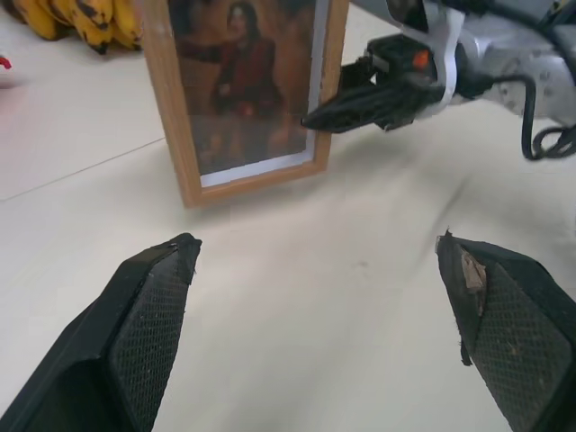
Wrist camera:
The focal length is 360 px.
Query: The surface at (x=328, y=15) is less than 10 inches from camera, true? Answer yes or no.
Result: Yes
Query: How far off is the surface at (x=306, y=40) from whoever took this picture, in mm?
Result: About 215 millimetres
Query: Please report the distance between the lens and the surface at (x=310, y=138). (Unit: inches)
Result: About 10.4 inches
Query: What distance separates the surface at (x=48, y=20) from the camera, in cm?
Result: About 41.9 centimetres
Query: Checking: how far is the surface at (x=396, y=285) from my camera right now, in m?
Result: About 0.269 metres
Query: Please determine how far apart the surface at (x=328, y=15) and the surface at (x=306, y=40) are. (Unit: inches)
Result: About 0.7 inches
